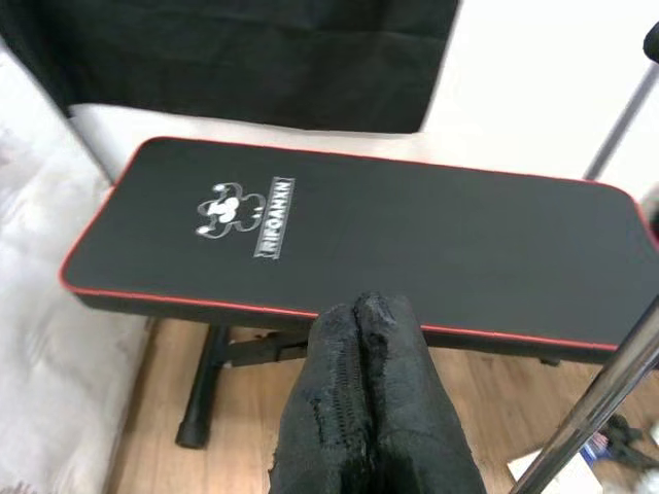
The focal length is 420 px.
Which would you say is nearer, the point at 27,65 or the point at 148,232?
the point at 148,232

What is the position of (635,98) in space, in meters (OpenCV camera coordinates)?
(0.470, -0.229, 0.646)

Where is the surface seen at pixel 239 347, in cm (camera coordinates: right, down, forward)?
(-18.4, 19.8, 80.3)

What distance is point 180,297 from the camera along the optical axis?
0.400m

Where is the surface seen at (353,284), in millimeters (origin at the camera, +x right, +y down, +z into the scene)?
(20, 41, 429)

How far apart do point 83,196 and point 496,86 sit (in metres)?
0.737

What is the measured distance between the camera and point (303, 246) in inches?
18.10

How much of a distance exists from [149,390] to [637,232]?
831 millimetres

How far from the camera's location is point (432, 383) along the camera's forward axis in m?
0.069

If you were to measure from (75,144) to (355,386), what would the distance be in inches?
30.55

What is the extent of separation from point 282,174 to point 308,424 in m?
0.476

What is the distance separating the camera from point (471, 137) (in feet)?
2.673

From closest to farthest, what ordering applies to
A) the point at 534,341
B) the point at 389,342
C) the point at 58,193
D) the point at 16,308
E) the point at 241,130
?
the point at 389,342
the point at 534,341
the point at 16,308
the point at 58,193
the point at 241,130

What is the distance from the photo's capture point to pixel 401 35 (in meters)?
0.609

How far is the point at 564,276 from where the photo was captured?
1.490ft

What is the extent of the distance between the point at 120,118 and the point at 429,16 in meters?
0.525

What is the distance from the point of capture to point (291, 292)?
1.368 ft

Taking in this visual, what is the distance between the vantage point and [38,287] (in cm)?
57.3

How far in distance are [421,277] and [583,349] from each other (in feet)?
0.545

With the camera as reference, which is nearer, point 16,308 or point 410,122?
point 16,308

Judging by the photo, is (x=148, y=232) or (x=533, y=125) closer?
(x=148, y=232)

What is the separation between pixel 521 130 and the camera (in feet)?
2.668

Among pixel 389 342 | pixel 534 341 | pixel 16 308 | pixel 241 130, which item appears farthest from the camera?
pixel 241 130
